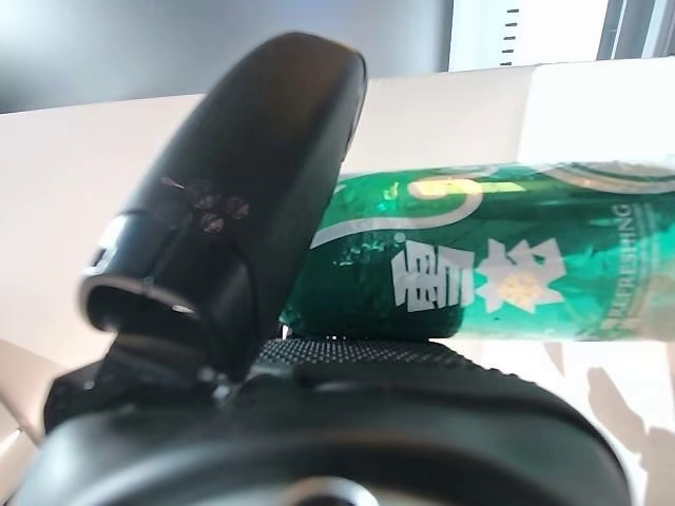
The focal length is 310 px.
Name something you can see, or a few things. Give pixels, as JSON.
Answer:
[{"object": "can", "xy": [506, 265]}]

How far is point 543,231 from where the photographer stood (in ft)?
0.248
